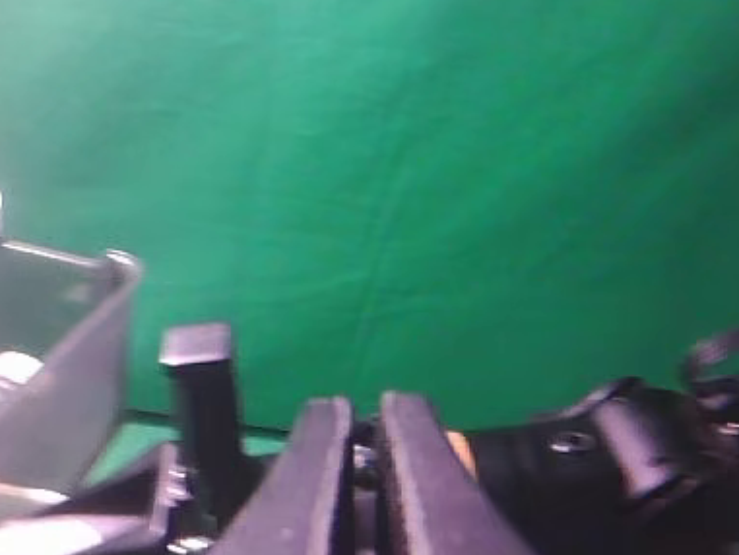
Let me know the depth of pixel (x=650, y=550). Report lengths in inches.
Its depth is about 13 inches.

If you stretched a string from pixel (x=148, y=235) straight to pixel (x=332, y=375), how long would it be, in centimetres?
approx 17 centimetres

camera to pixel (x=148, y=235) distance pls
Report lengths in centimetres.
That's 65 centimetres.

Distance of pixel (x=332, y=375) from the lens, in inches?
That's 28 inches.

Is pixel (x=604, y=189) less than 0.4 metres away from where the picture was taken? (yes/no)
No

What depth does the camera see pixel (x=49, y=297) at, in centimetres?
It's about 44 centimetres away.

